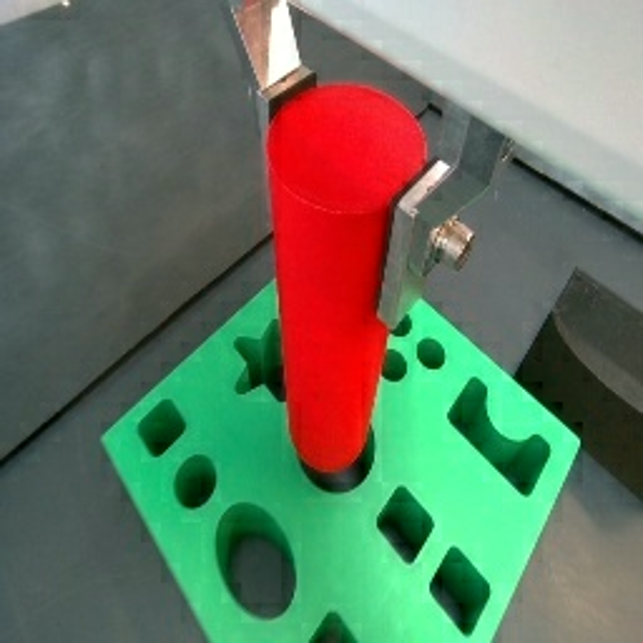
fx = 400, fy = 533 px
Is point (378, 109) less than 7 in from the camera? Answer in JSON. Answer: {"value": true}
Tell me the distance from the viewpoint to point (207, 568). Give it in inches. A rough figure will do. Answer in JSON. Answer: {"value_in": 9}
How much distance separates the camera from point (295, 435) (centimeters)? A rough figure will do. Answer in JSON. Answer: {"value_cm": 22}
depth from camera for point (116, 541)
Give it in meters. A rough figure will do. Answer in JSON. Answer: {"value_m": 0.28}
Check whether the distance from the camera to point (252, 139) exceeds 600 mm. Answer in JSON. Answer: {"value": false}
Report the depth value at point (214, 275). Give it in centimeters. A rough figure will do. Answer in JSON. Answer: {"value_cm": 38}
